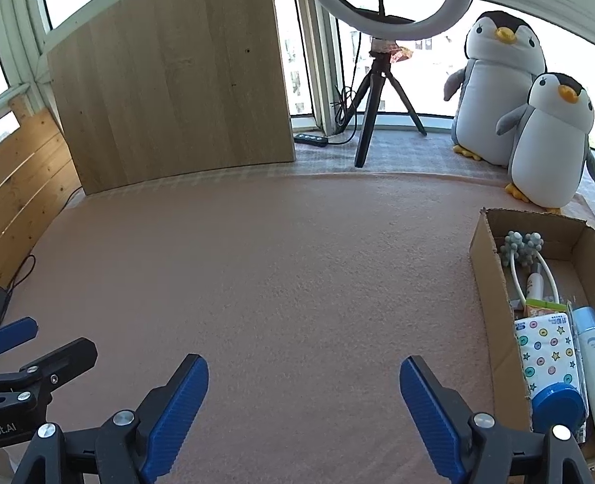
I'm trying to figure out how much farther back the spot at (74, 144) is than the spot at (216, 285). Any idea in cm? Tell me briefly.
=> 21.2 cm more distance.
I need the depth offset of the spot at (352, 45) relative to the spot at (437, 352), please. Give it in cm. Tell me briefly.
=> Approximately 24.8 cm.
What is the distance between the camera and the spot at (268, 189) in cm? Answer in a sentence.
=> It's roughly 45.3 cm from the lens.
does the spot at (362, 380) sit further than 10 cm away from the lens
=> yes
